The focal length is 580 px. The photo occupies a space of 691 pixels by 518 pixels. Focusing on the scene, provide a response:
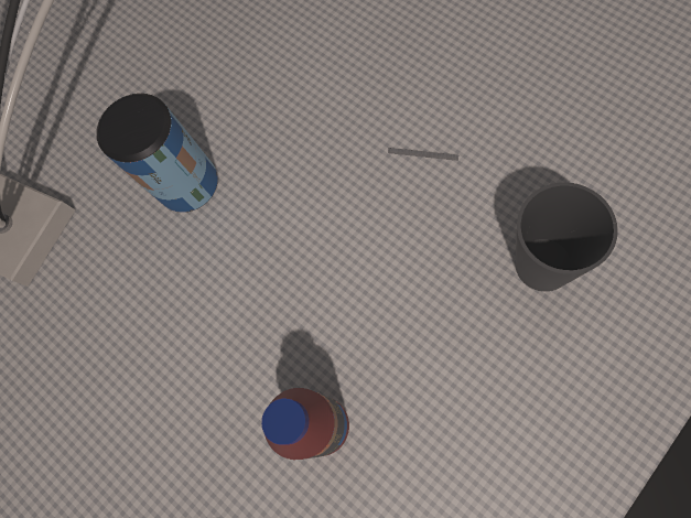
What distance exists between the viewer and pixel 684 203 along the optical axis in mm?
537

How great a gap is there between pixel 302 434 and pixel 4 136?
0.367 meters

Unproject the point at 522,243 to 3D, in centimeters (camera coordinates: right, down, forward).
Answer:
(13.8, -1.2, 44.6)

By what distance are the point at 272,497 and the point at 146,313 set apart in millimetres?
214

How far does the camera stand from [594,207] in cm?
45.9

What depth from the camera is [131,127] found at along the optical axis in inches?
19.78

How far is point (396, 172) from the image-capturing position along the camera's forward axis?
589 mm

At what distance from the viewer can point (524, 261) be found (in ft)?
1.551

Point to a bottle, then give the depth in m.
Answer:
[304, 424], 0.393 m

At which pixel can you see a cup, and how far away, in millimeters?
(562, 235), 523 millimeters

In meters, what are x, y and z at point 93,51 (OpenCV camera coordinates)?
(-0.290, -0.240, 0.689)

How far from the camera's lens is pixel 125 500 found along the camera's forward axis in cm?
53.2

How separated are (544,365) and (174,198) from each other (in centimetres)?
37.9

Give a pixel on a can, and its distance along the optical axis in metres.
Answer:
[157,152], 0.499 metres

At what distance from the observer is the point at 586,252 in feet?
1.614

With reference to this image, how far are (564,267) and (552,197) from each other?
0.294 ft

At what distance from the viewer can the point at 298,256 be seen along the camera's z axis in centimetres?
57.7
